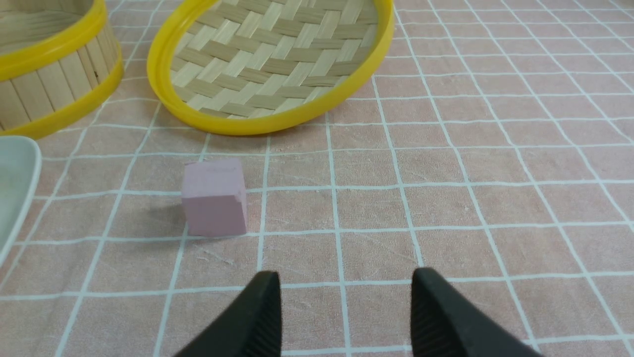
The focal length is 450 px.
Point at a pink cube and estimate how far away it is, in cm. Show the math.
Location: (214, 190)
Edge pixels: (211, 161), (217, 236)
Apparent size = sqrt((217 - 211)^2 + (236 - 161)^2) = 75 px
True size ≈ 4.7 cm
Distance from the camera = focal length * true size / apparent size = 450 * 4.7 / 75 = 28.2 cm
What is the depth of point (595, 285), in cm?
25.8
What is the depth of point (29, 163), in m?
0.300
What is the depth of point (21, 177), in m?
0.300
